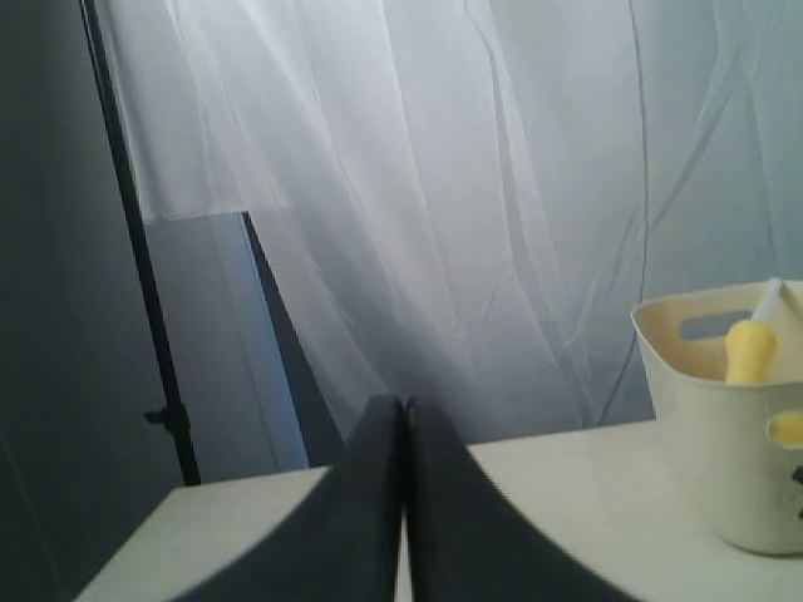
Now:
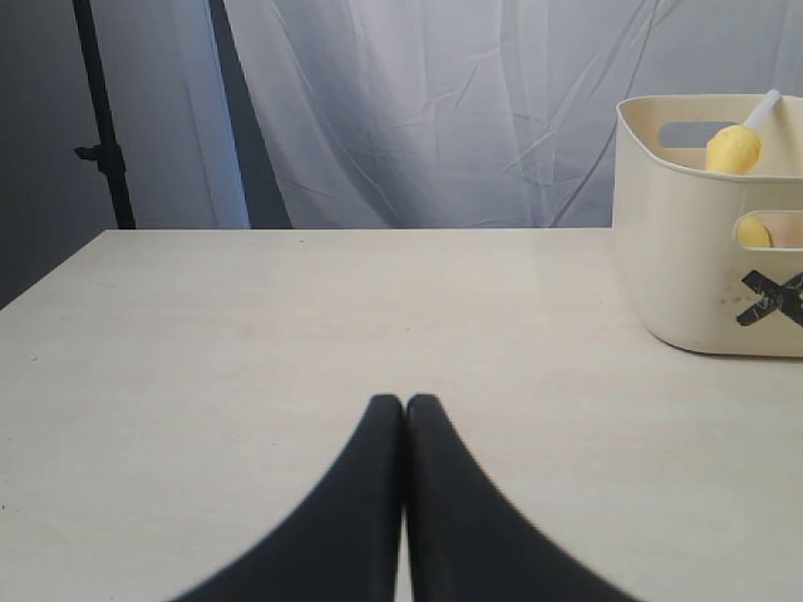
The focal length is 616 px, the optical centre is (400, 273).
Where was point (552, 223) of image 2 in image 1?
[601, 417]
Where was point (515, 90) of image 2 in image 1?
[536, 301]
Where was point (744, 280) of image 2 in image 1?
[794, 477]
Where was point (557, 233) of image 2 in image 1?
[606, 434]
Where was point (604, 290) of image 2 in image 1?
[664, 495]
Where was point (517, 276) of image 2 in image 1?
[575, 489]
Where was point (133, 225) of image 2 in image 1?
[199, 478]
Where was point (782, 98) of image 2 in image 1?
[785, 283]
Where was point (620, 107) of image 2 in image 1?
[634, 314]
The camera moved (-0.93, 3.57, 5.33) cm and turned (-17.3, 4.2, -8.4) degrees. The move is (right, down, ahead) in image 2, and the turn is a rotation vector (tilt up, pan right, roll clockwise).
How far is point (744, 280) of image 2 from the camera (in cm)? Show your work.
Match in image 1: (794, 477)
Lens distortion: small
Without the rotation = (794, 477) rotated by (17.3, -4.2, 8.4) degrees = (694, 326)
Disparity in x = 694 - 744 = -50 px
Pixels from centre = 694 - 400 = 294 px
Depth = (focal length * move right - pixels from centre * move ahead) / disparity = (616 * (-0.93) - 294 * 5.33) / (-50) = (-572.88 - 1567.02) / (-50) = -2139.9 / (-50) = 42.8 cm
